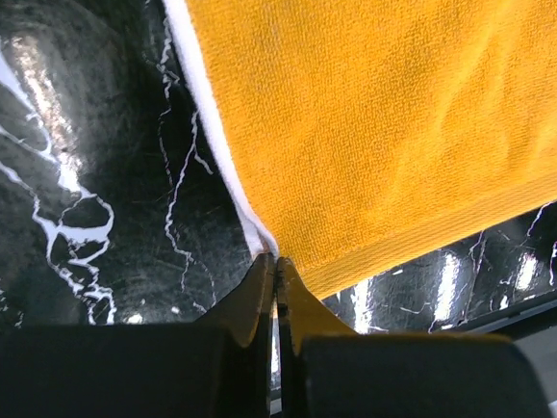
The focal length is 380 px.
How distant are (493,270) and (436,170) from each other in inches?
3.96

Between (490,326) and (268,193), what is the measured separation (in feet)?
0.692

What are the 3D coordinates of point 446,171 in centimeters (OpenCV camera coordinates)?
(8.2, -1.8, 18.2)

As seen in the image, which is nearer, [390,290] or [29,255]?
[29,255]

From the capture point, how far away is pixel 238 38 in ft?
0.425

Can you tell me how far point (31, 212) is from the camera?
134 mm

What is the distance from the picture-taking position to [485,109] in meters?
0.175

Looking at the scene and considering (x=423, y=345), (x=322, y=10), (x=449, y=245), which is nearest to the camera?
(x=423, y=345)

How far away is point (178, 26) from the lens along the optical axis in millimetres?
120

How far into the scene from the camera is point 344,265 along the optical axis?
0.179m

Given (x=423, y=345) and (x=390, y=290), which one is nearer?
(x=423, y=345)

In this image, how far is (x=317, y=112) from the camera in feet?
0.493

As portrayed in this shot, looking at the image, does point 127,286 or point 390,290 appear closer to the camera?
point 127,286

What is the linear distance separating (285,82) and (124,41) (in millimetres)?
56

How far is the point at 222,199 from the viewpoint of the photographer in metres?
0.155

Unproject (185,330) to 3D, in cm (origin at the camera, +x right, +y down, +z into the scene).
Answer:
(-0.9, 1.1, 3.4)

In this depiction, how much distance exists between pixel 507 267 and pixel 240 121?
203 millimetres

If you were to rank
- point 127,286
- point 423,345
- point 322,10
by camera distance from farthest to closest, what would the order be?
point 127,286
point 322,10
point 423,345

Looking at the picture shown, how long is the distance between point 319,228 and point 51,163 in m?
0.109

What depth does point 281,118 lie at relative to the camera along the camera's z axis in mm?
147

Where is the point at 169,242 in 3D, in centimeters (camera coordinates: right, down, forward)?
(-4.5, 1.4, 15.6)

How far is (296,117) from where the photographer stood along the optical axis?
148mm

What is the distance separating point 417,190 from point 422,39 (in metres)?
0.067
